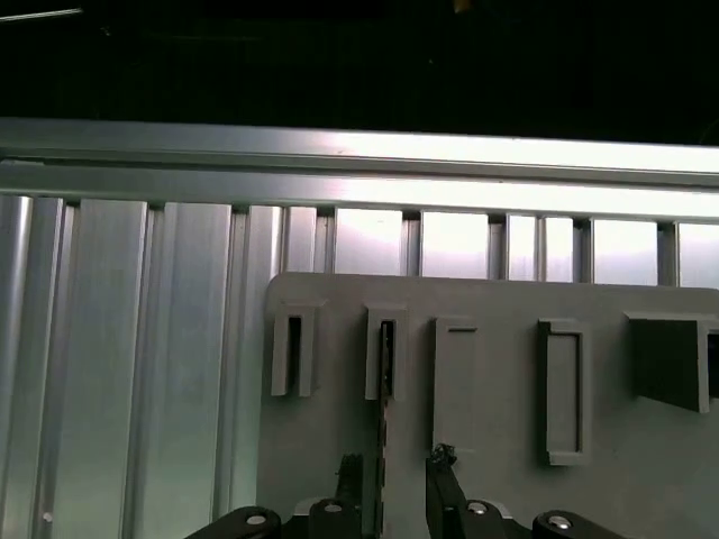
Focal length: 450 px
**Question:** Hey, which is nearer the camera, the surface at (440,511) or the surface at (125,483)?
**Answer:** The surface at (440,511)

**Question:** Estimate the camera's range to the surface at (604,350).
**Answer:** About 7.7 inches

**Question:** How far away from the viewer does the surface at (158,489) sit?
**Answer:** About 7.7 inches

